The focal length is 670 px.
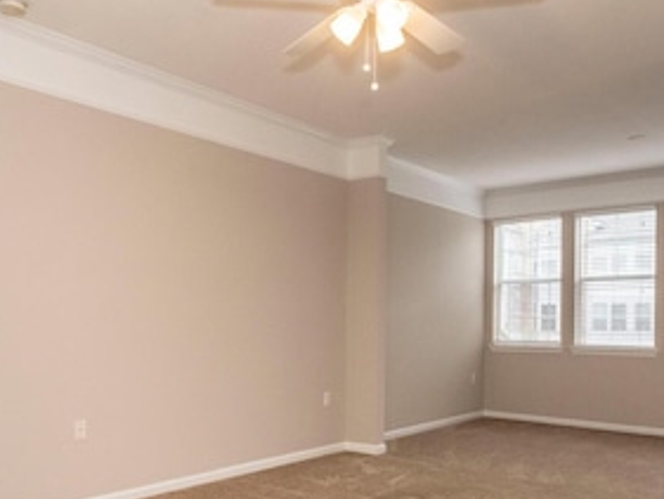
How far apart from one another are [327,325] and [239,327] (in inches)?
42.4

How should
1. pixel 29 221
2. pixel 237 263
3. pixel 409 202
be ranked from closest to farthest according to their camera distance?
pixel 29 221 → pixel 237 263 → pixel 409 202

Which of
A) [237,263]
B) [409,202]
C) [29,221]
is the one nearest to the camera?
[29,221]

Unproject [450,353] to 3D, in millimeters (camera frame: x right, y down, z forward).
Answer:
(1325, 1205, 7580)

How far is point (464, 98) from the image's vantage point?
498cm

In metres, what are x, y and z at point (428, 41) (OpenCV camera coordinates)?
(0.41, -0.88, 3.07)

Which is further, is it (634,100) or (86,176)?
(634,100)

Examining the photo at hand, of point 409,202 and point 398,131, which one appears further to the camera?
point 409,202

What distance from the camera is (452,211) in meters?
7.80

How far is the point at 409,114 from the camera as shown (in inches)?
212

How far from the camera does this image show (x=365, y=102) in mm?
5082

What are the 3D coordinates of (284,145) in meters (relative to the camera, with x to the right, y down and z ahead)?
(-0.40, -0.81, 5.56)

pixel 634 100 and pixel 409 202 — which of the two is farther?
pixel 409 202

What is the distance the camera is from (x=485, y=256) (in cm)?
838

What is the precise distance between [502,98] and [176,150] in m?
2.32

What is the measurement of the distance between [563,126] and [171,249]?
3344mm

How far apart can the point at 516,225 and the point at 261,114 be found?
417 centimetres

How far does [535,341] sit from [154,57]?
18.3 ft

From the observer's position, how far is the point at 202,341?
15.4 ft

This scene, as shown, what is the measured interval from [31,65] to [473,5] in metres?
2.40

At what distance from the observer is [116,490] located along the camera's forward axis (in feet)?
13.2

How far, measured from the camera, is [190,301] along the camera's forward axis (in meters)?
4.64

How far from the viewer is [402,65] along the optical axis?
14.3 ft
